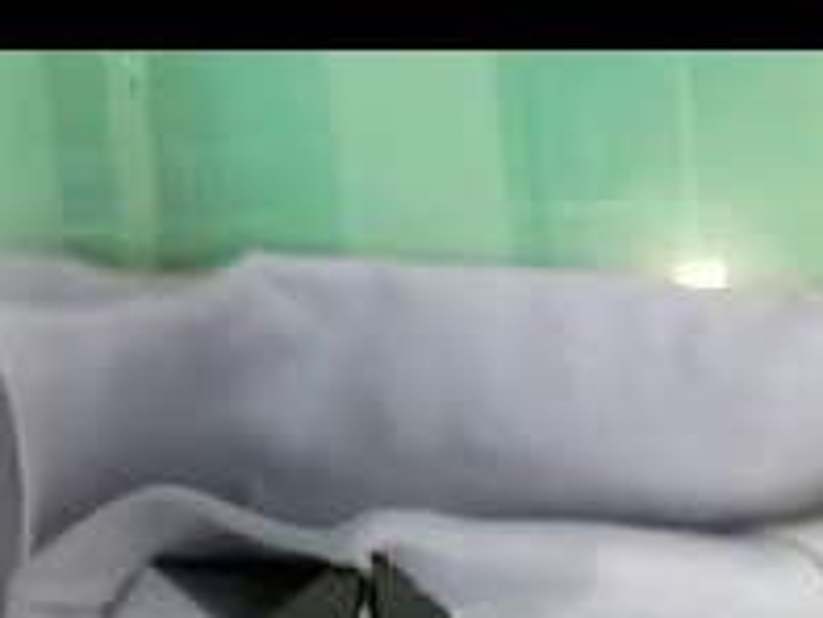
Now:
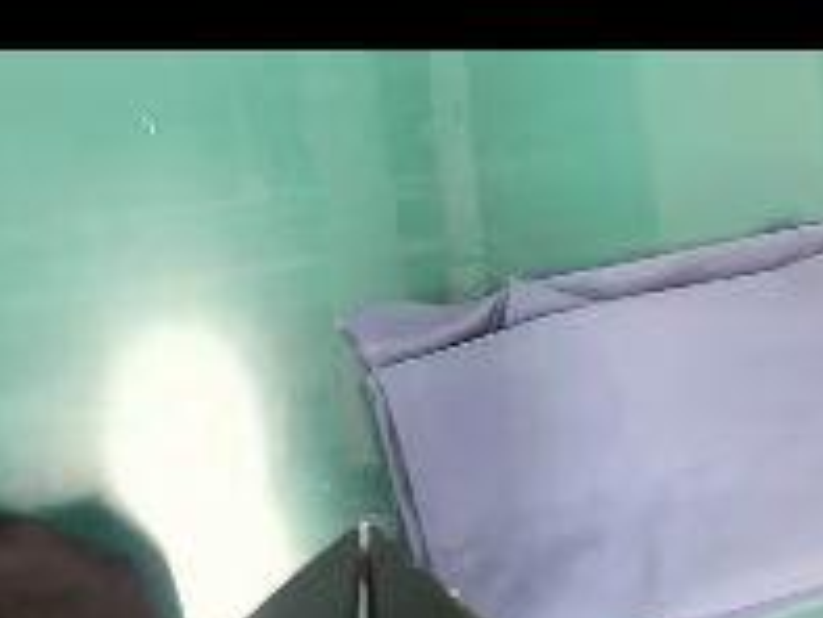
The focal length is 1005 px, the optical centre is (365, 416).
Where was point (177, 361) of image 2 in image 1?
out of view
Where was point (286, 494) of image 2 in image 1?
out of view
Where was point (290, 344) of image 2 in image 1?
out of view
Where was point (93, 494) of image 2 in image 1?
out of view
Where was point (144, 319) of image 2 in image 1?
out of view
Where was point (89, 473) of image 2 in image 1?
out of view
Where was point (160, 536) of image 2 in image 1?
out of view
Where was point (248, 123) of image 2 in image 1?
out of view
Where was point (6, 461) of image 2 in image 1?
out of view
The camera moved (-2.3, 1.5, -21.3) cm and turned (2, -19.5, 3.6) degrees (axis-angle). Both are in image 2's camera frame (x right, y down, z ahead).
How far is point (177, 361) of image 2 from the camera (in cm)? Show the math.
Same point in image 1: out of view, so can't triangulate
Depth ≈ 43.8 cm
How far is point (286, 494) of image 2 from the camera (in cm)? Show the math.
Same point in image 1: out of view, so can't triangulate
Depth ≈ 43.8 cm
